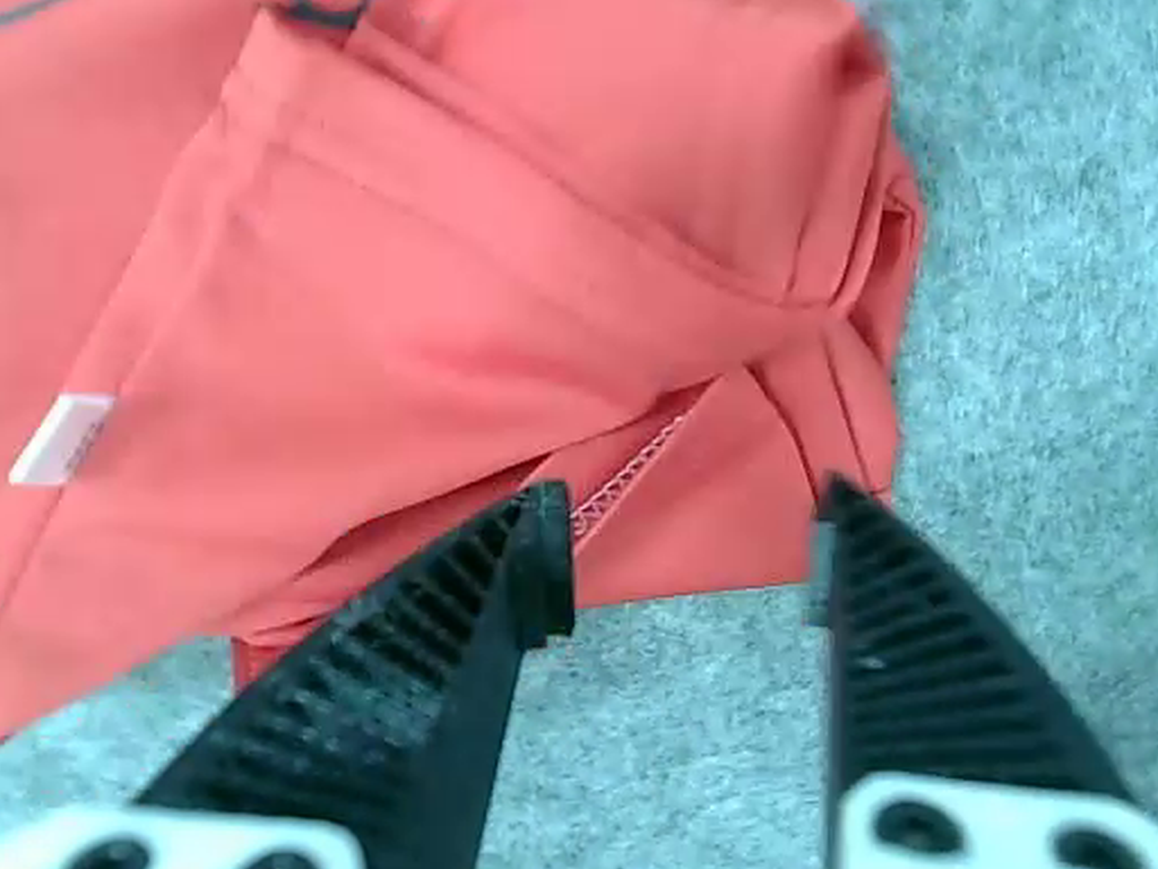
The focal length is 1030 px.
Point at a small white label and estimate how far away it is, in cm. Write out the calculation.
Location: (59, 440)
Endpoints: (32, 485), (92, 394)
Apparent size = sqrt((92 - 32)^2 + (485 - 394)^2) = 109 px
Real size: about 2.0 cm
Distance from the camera = focal length * real size / apparent size = 1030 * 2.0 / 109 = 18.9 cm
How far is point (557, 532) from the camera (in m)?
0.118
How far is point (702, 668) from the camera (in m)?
0.220
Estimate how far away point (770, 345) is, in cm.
19.1
